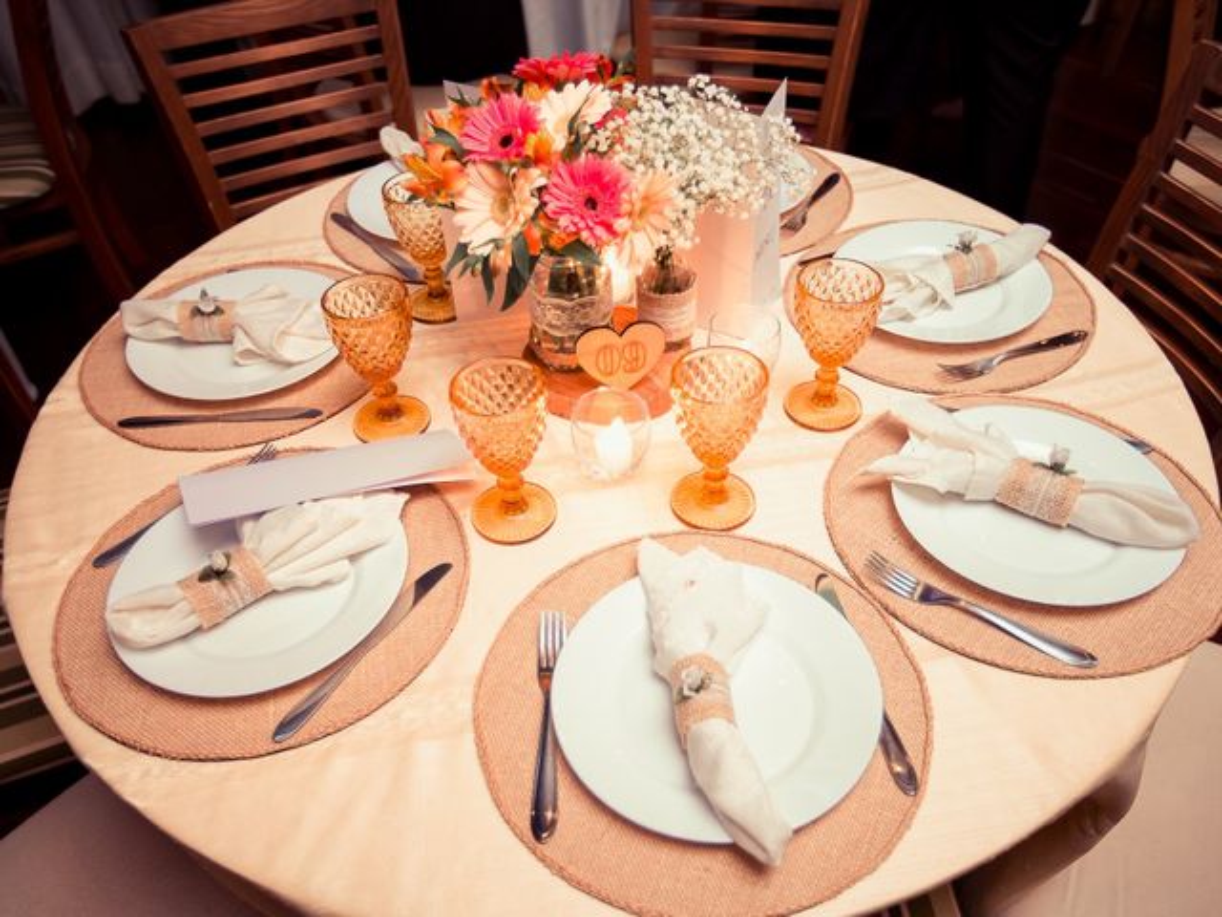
camera-to-amber glass goblet at pixel (716, 432) distance - 116.4 centimetres
the burlap placemat at pixel (256, 711) distance from lens - 107.4 centimetres
the silver fork at pixel (972, 608) range from camera - 112.4 centimetres
Euclidean distance the silver knife at pixel (888, 730) to the burlap placemat at pixel (256, 711) - 50.7 centimetres
measured depth of the white dinner plate at pixel (770, 703) - 105.1 centimetres
